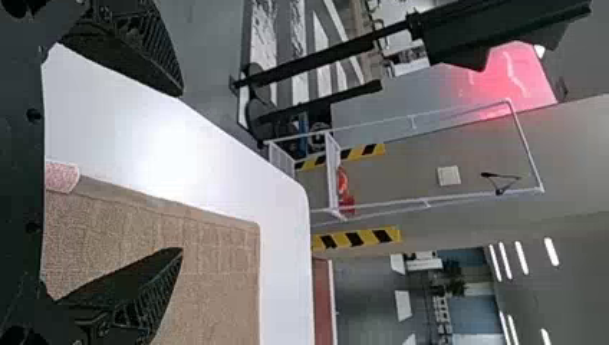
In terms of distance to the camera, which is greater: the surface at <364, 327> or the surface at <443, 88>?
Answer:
surface at <364, 327>
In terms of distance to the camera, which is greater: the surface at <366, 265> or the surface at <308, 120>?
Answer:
surface at <366, 265>
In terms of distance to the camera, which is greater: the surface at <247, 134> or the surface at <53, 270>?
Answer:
surface at <247, 134>
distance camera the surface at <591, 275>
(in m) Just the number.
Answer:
3.9
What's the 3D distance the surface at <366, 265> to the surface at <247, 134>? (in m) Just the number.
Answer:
3.1
